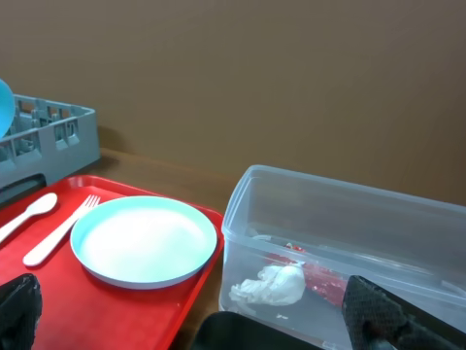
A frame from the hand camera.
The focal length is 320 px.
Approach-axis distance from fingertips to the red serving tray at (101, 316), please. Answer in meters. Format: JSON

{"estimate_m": 0.146}

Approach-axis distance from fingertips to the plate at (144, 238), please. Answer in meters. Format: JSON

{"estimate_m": 0.273}

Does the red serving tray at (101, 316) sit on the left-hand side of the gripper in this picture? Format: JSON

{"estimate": true}

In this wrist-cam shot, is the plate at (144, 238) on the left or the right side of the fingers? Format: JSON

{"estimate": "left"}

